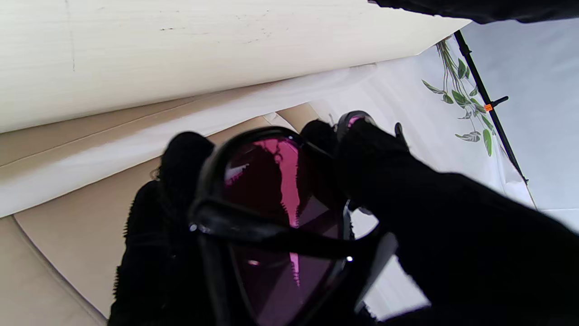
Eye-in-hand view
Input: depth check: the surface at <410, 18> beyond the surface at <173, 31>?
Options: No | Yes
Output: Yes
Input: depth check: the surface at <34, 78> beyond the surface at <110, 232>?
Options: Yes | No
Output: No
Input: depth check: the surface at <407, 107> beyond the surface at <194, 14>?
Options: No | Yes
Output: Yes
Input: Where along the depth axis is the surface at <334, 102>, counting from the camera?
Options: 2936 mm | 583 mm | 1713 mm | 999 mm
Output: 583 mm
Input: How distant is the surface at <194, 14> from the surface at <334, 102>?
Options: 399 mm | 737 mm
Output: 399 mm
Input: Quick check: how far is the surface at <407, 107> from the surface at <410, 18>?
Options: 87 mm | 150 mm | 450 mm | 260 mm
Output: 260 mm
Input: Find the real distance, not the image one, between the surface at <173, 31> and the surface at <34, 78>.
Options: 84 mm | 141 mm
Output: 141 mm
